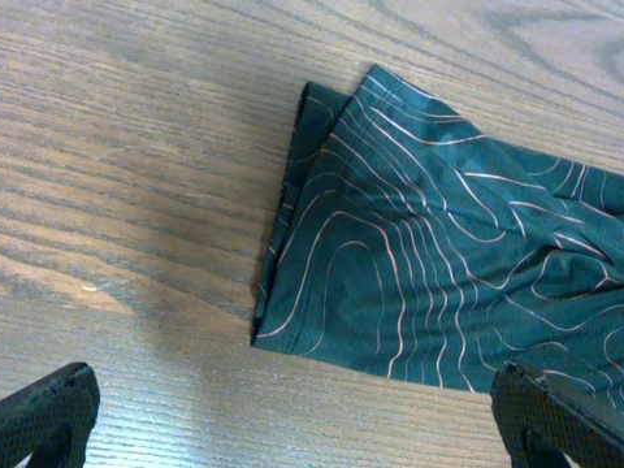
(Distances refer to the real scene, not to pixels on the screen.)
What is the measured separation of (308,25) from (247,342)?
208 millimetres

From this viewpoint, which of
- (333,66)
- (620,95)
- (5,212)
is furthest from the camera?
(620,95)

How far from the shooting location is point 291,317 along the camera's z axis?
20.9cm

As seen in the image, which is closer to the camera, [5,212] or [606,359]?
[5,212]

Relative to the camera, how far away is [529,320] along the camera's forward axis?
247 millimetres

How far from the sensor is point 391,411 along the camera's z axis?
228 mm

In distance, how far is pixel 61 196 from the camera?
0.711 feet

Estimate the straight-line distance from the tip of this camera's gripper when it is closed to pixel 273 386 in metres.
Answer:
0.131

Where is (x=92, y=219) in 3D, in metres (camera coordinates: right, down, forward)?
(-0.116, -0.008, 0.218)

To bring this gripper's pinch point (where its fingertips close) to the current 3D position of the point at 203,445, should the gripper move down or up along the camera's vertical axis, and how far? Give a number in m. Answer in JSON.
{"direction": "down", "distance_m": 0.069}

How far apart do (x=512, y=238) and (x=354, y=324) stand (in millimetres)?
117

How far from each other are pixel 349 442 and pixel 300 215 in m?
0.121

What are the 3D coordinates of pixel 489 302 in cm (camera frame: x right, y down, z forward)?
(10.1, 3.9, 24.5)

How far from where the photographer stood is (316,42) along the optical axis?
0.914 ft

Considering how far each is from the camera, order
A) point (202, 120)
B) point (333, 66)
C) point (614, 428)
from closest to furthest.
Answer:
point (614, 428), point (202, 120), point (333, 66)

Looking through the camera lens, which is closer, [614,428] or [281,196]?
[614,428]

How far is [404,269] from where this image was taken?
238mm

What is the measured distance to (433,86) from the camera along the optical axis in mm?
291

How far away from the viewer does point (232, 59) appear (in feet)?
0.857

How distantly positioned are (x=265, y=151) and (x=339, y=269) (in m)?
0.084

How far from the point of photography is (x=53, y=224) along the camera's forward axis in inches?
8.36

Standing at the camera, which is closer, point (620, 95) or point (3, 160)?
point (3, 160)

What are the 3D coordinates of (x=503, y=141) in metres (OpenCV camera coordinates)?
(0.131, -0.064, 0.293)

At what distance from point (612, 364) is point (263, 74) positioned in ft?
0.901

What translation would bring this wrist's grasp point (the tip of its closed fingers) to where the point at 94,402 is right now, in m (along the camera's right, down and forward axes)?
(-0.045, 0.005, -0.001)

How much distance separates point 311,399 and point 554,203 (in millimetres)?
184

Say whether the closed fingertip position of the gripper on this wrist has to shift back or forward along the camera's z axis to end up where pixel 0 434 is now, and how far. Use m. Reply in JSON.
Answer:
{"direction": "back", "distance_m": 0.032}
